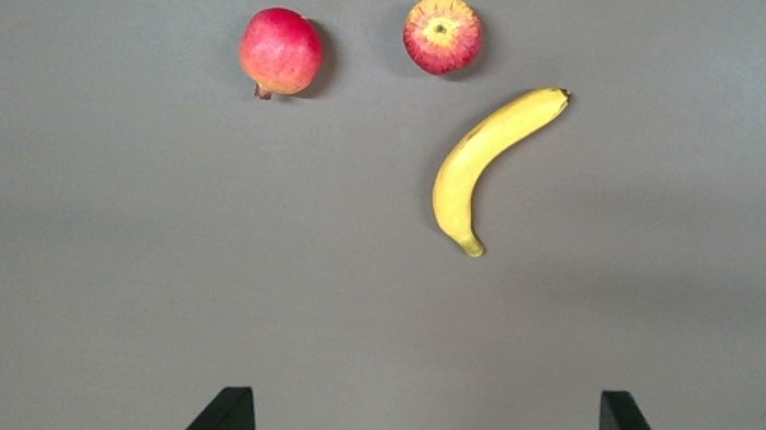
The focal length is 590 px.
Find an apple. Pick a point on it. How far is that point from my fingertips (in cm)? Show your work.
Where the fingertips would meet: pixel (426, 420), depth: about 16.4 cm
Apple: pixel (444, 26), depth: about 53.1 cm
Forward = object depth - fingertip depth = 53.1 - 16.4 = 36.7 cm
Right of the fingertips: about -0.7 cm
Down from the fingertips: about -21.8 cm
Straight-line distance = sqrt(forward^2 + right^2 + down^2) = sqrt(36.7^2 + (-0.7)^2 + (-21.8)^2) = 42.7 cm
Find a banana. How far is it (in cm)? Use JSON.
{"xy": [538, 108], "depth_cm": 56.7}
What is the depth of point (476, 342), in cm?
64.3
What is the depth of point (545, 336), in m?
0.638
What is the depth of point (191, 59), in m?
0.608
